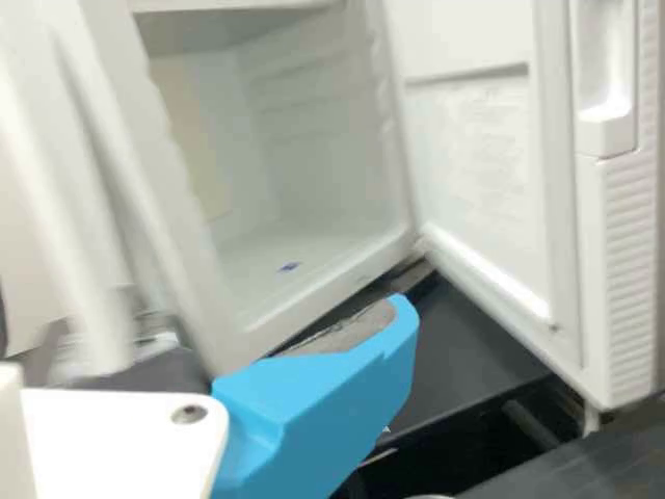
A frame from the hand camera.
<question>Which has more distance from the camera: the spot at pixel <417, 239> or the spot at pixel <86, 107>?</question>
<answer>the spot at pixel <417, 239></answer>
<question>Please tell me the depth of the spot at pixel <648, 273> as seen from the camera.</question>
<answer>0.280 m</answer>
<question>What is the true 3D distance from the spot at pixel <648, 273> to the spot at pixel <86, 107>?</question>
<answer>0.394 m</answer>
